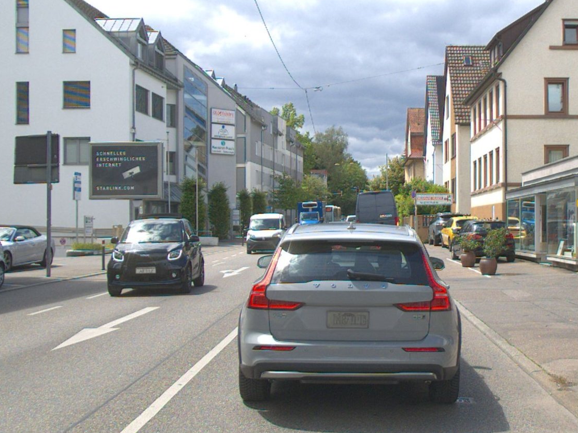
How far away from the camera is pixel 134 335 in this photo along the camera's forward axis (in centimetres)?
1123

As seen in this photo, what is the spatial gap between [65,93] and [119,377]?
46378mm

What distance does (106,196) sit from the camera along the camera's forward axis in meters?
44.7

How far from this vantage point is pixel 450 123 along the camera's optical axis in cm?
5653

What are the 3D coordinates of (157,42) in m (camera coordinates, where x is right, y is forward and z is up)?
(-8.62, 56.49, 10.95)

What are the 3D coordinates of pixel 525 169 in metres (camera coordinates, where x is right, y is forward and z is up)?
(10.50, 36.36, 2.00)

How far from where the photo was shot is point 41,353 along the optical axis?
999 cm

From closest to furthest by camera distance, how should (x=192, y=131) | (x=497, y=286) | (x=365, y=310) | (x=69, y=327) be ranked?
(x=365, y=310) < (x=69, y=327) < (x=497, y=286) < (x=192, y=131)

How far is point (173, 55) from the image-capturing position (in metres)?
61.0

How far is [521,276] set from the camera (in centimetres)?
2137

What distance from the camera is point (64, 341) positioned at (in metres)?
10.9

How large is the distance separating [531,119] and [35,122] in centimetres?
3046

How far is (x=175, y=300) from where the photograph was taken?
640 inches

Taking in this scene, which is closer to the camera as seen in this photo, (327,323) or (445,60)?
(327,323)

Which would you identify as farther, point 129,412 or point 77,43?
point 77,43

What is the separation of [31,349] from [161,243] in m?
8.25

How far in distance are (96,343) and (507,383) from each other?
5262 millimetres

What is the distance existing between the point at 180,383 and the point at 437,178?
203 feet

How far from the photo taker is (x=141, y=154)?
44.6 meters

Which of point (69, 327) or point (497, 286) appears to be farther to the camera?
point (497, 286)

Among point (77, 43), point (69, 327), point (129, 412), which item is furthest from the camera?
point (77, 43)

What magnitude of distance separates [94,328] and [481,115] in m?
33.6

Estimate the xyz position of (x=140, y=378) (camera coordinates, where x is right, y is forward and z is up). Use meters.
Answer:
(-1.42, 8.25, -1.49)
